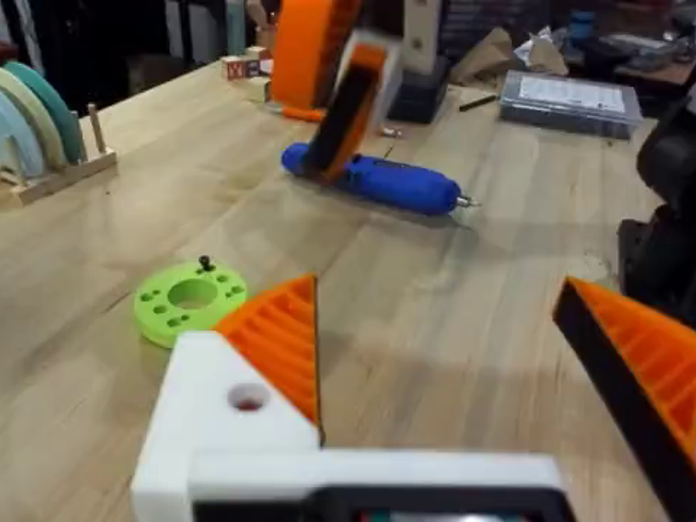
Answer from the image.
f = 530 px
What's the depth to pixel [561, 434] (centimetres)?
35.1 centimetres
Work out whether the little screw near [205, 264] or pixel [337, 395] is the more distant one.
the little screw near [205, 264]
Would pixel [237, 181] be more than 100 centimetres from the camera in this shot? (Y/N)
N
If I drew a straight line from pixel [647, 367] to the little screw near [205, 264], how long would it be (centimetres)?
34.9 centimetres
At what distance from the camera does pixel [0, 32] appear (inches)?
89.3 inches
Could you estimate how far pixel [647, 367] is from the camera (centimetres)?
13.8 centimetres
